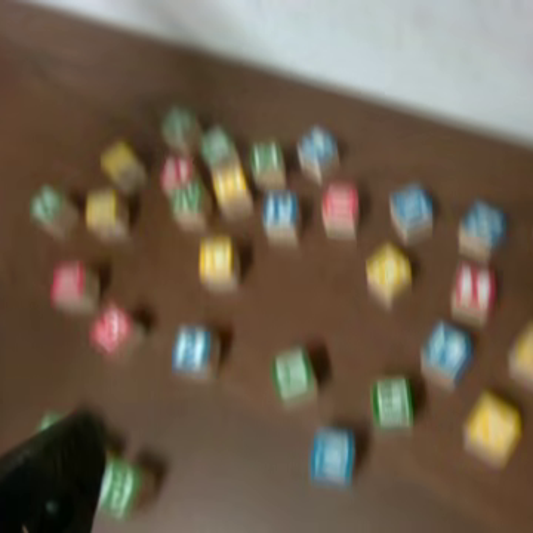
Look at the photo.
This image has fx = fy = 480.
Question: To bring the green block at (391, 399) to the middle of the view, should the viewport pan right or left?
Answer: right

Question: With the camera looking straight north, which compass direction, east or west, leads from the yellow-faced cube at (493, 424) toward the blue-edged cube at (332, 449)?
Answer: west

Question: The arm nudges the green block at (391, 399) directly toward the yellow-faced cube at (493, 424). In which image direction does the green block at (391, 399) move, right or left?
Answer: right

